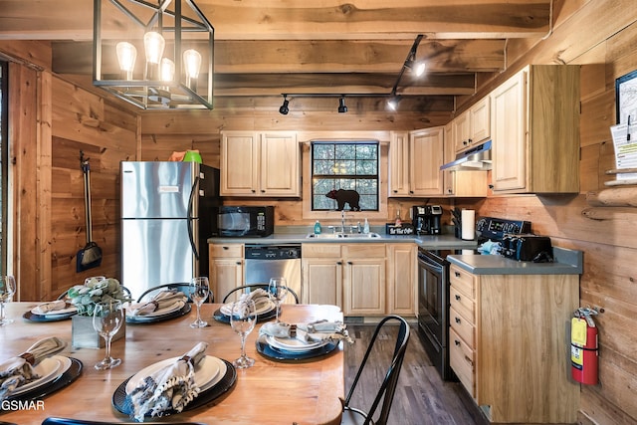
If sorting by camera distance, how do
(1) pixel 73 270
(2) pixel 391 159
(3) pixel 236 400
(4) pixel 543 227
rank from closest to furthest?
(3) pixel 236 400, (4) pixel 543 227, (1) pixel 73 270, (2) pixel 391 159

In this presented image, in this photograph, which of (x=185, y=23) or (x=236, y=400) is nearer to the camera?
(x=236, y=400)

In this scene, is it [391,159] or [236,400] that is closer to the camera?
[236,400]

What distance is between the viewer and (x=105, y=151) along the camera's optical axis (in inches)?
134

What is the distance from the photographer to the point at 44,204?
2.64 m

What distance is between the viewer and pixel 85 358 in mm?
1115

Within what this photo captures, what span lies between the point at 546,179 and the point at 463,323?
3.45ft

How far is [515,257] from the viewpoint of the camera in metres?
2.12

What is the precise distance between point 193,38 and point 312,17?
795 millimetres

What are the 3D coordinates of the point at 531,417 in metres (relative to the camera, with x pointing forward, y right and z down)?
(1.88, 1.27, 1.22)

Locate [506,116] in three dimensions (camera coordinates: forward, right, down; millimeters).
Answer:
(2180, 1291, -658)

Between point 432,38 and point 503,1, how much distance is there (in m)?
0.48

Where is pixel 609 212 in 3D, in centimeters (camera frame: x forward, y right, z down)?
(169, 156, 0)

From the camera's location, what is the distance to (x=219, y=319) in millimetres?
1496

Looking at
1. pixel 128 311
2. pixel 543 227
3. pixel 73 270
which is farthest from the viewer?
pixel 73 270

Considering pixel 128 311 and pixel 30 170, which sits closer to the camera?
pixel 128 311

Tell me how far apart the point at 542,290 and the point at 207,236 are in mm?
2985

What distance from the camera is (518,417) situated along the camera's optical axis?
6.18 ft

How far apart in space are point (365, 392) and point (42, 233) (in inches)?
113

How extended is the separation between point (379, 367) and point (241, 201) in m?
2.51

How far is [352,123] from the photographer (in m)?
3.96

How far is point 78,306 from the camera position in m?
1.19

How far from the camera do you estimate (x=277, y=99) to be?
3947 mm
